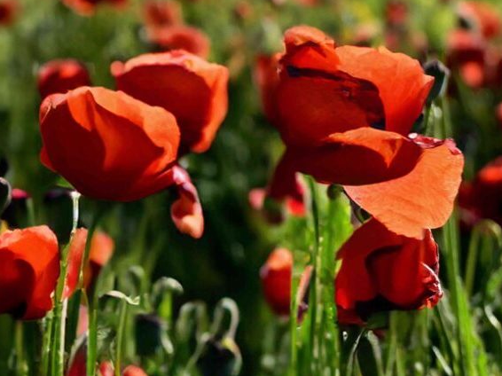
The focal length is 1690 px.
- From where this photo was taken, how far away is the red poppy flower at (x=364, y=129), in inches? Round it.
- It's roughly 21 inches from the lens.
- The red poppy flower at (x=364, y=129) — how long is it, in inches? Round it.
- It's about 3 inches long.
